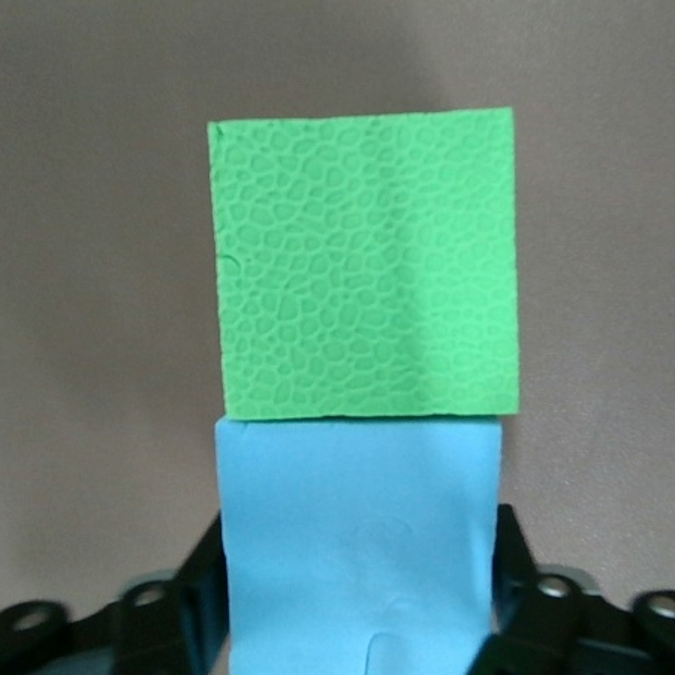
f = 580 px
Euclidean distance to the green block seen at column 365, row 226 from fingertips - 9.4 cm.
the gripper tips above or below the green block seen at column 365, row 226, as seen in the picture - Below.
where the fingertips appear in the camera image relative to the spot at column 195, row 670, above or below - Above.
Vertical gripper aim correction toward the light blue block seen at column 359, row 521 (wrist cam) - Up.
